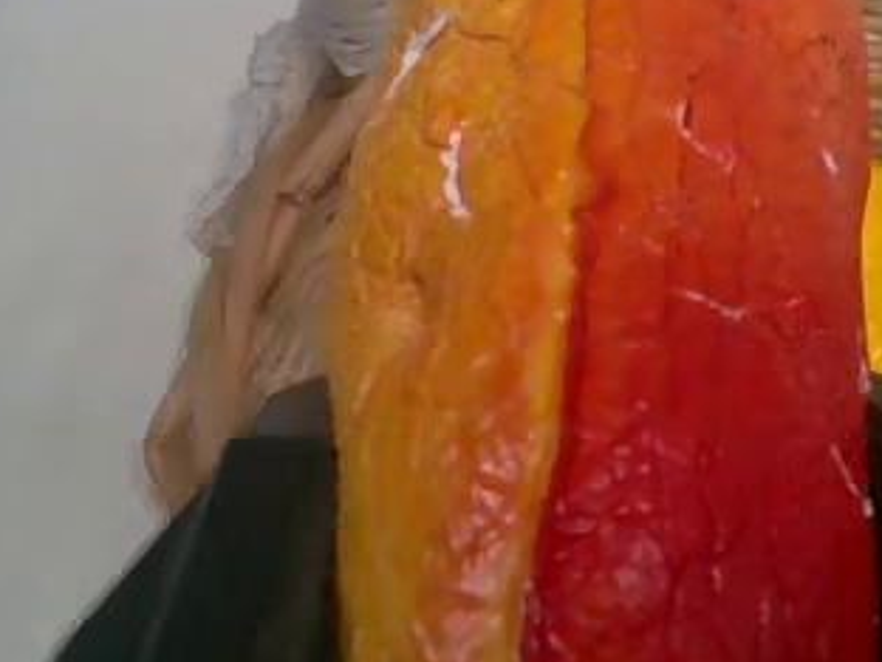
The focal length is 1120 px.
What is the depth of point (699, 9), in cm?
7.9
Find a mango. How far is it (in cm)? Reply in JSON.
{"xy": [614, 629], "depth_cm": 6.2}
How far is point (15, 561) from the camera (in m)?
0.248
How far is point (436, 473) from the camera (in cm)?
6.6
